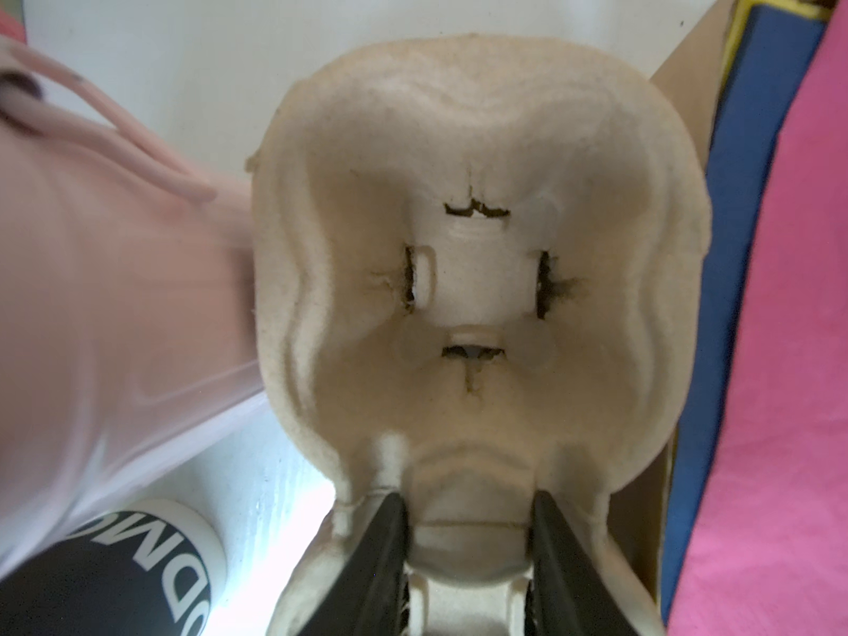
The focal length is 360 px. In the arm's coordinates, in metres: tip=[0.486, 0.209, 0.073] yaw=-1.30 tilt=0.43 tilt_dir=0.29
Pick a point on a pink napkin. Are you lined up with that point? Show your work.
Pink napkin: at (828, 544)
Spot straight below the gripper: (462, 517)
Error right in the picture ≈ 0.103 m
Error up in the picture ≈ -0.010 m
Picture right, in the arm's axes = (cos(yaw), sin(yaw)) = (cos(-1.30), sin(-1.30)) = (0.267, -0.964)
Picture up, in the arm's axes = (-sin(yaw), cos(yaw)) = (0.964, 0.267)
Move = error right × picture right + error up × picture up = 0.103 × (0.267, -0.964) + (-0.010) × (0.964, 0.267) = (0.018, -0.102) m
New position = tip + move = (0.486, 0.209) + (0.018, -0.102) = (0.504, 0.107) m
Length of the move = √(0.018² + (-0.102)²) = 0.104 m
Lined up (within 0.02 m)? 0.104 ≥ 0.02, so no
